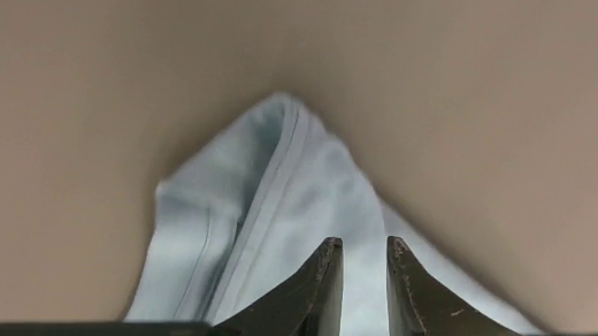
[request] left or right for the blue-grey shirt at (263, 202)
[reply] left
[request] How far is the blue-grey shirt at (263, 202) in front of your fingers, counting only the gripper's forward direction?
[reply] 2.3 centimeters
